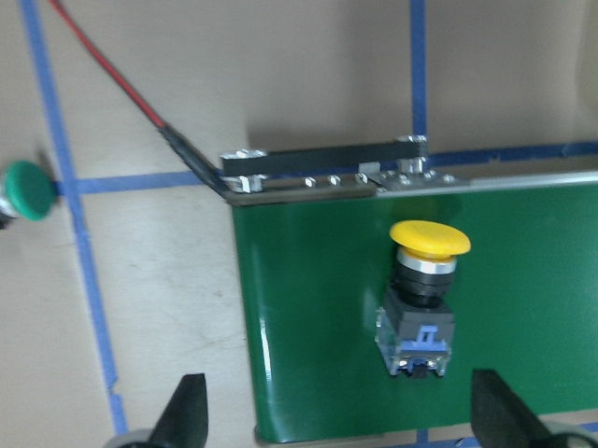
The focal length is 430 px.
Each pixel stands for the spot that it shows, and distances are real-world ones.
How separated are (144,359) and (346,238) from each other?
19.1 cm

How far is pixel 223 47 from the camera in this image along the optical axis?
0.904 feet

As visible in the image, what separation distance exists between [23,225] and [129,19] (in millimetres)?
155

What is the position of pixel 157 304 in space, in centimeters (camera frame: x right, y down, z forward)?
(-10.5, 5.7, 31.5)

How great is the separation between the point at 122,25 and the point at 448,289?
9.84 inches

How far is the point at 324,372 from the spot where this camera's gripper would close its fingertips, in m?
0.100

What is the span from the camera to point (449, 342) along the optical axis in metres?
0.232

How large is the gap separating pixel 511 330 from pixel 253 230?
16.6cm

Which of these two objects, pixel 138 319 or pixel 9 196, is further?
pixel 138 319

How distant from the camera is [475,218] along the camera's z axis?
0.241 m

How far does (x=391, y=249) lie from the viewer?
0.242 m

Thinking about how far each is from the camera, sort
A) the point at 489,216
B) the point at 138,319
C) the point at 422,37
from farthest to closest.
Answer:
the point at 138,319 → the point at 422,37 → the point at 489,216

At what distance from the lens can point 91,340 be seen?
31.8 cm

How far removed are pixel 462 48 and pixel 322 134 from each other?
0.355 ft

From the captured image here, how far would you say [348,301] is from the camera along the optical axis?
0.247 metres

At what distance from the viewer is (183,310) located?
317mm

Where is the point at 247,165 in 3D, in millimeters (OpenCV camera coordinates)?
(-28, -31, 224)

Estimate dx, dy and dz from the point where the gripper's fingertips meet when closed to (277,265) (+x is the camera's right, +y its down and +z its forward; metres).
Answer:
(-0.026, -0.036, 0.078)

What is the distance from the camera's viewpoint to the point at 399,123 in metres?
0.295

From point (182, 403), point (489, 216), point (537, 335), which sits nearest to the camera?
point (182, 403)

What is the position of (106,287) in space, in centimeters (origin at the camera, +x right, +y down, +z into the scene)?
(-13.9, 4.4, 30.9)

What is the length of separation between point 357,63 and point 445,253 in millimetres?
140

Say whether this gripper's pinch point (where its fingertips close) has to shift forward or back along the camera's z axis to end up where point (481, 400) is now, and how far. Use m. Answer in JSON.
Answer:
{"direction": "back", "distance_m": 0.025}

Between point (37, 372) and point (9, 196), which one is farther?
point (37, 372)

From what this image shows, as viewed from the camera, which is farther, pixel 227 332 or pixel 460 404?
pixel 227 332

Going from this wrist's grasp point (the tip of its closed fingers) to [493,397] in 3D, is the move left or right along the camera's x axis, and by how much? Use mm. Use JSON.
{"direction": "right", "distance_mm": 44}

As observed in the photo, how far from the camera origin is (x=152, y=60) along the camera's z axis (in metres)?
0.274
